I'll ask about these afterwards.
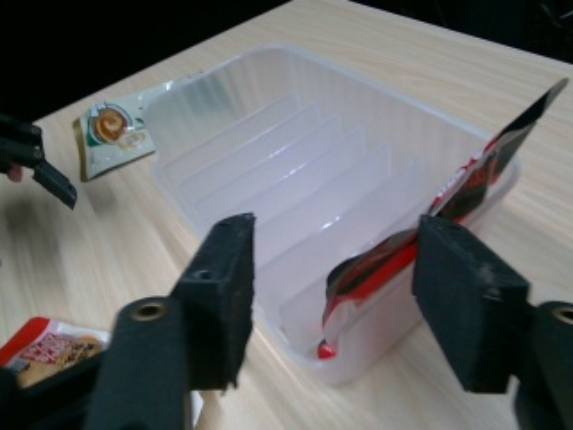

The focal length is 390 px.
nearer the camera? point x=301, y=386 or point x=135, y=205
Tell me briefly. Point x=301, y=386 is in front.
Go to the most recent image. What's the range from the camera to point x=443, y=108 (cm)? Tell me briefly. The depth is 36.8cm.
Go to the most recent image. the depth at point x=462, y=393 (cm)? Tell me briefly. The depth is 20.4cm.
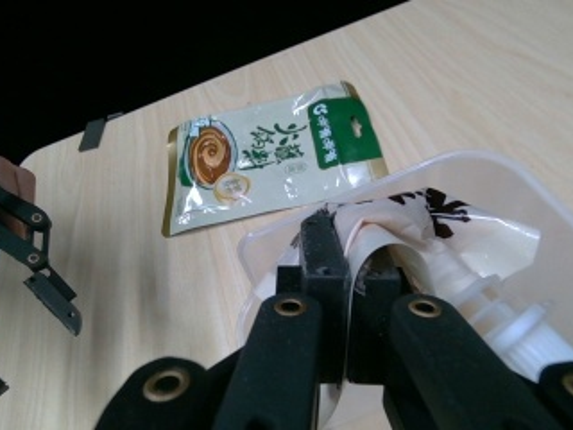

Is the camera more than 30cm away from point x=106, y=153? Yes
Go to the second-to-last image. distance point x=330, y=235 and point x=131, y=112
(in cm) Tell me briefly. Roughly 33.3cm.
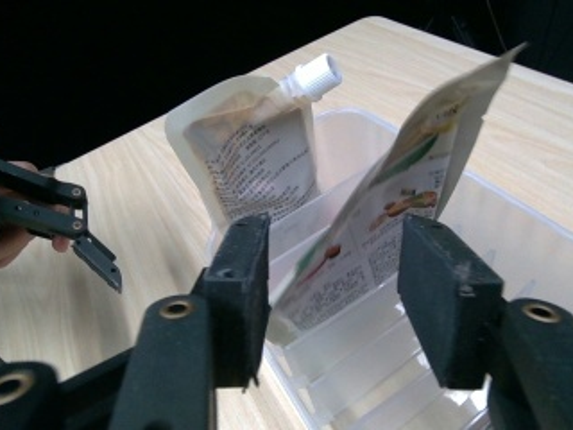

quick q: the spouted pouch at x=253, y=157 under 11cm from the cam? No
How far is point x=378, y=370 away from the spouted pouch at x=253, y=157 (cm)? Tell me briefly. It's about 14.7cm.
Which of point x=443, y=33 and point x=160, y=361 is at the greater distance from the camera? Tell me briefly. Point x=443, y=33, it's more distant.
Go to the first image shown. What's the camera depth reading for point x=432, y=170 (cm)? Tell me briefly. I'd estimate 23.9cm.
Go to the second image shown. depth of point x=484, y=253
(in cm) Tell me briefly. It's roughly 11.8cm from the lens.
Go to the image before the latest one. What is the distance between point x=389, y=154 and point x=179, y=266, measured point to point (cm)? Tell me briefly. It comes to 18.0cm.
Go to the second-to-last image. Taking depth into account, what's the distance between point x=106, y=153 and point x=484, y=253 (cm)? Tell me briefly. 37.5cm
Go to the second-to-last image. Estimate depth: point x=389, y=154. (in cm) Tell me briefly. Looks like 30.0cm.
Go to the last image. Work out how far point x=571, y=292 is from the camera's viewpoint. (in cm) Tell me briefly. I'd estimate 18.3cm.
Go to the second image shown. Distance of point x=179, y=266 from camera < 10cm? No
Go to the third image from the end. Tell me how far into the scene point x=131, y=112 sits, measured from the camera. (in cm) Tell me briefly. About 45.3cm.
